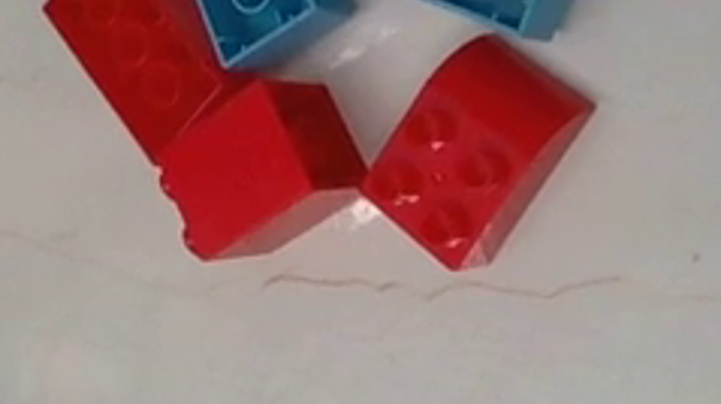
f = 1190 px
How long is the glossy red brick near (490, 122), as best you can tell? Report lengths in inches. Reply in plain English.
Somewhere around 1.9 in.

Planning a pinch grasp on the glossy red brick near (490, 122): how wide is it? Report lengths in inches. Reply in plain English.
The glossy red brick near (490, 122): about 1.3 in.

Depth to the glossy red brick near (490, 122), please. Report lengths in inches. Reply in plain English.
Somewhere near 10.6 in.

